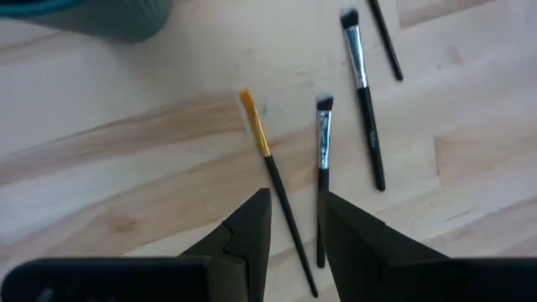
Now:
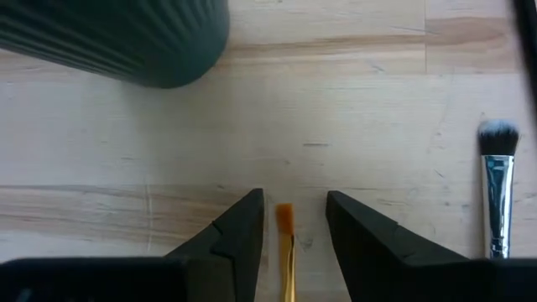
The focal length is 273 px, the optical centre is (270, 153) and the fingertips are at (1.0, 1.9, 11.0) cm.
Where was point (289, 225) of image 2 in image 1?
[251, 104]
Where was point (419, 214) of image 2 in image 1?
[319, 75]
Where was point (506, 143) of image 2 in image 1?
[354, 19]
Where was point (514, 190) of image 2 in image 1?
[363, 46]
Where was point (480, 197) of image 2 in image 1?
[348, 56]
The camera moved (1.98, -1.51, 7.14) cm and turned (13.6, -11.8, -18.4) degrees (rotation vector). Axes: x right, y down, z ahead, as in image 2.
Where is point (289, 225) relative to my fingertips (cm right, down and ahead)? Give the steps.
In image 1: (251, 104)
Lens distortion: small
With the camera's turn undone = (251, 104) rotated by (-13.6, 11.8, 18.4) degrees = (313, 174)
Shift in y = 174 − 225 = -51 px
Pixels from centre = 174 − 153 = 21 px
Depth = (focal length × move down − pixels from centre × move ahead) / shift = (273 × (-1.51) − 21 × 7.14) / (-51) = (-412.23 − 149.94) / (-51) = -562.17 / (-51) = 11.0 cm
Right of the camera = (x − centre x) × depth / focal length = (289 − 270) × 11.0 / 273 = 0.8 cm
Down from the camera = (y − centre y) × depth / focal length = (225 − 153) × 11.0 / 273 = 2.9 cm
Offset = (right, down, depth) − fingertips = (0.8, 2.9, 11.0) − (1.0, 1.9, 11.0) = (-0.2, 1.0, 0.0) cm
Would the fingertips close on that exact spot? yes
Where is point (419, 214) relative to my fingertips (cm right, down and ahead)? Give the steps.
In image 1: (319, 75)
Lens distortion: small
With the camera's turn undone = (319, 75) rotated by (-13.6, 11.8, 18.4) degrees = (390, 167)
Shift in y = 167 − 214 = -47 px
Pixels from centre = 167 − 153 = 14 px
Depth = (focal length × move down − pixels from centre × move ahead) / shift = (273 × (-1.51) − 14 × 7.14) / (-47) = (-412.23 − 99.96) / (-47) = -512.19 / (-47) = 10.9 cm
Right of the camera = (x − centre x) × depth / focal length = (419 − 270) × 10.9 / 273 = 5.9 cm
Down from the camera = (y − centre y) × depth / focal length = (214 − 153) × 10.9 / 273 = 2.4 cm
Offset = (right, down, depth) − fingertips = (5.9, 2.4, 10.9) − (1.0, 1.9, 11.0) = (4.9, 0.5, -0.1) cm
Would the fingertips close on that exact spot? maybe
